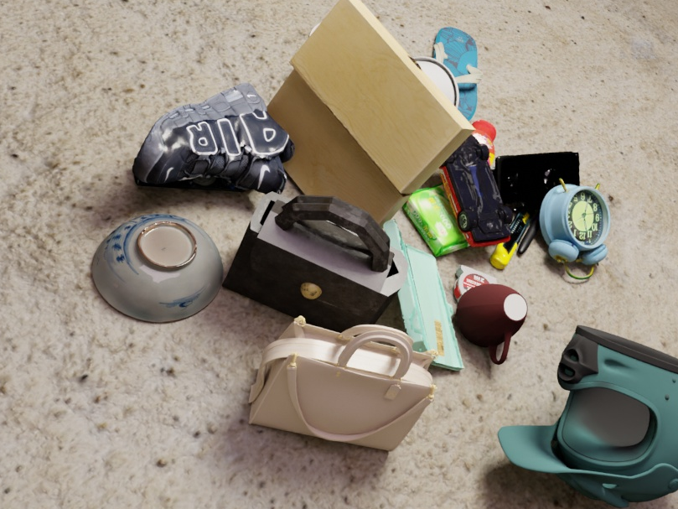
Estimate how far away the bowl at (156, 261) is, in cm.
90.9
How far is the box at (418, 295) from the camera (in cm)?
103.0
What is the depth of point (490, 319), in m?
0.999
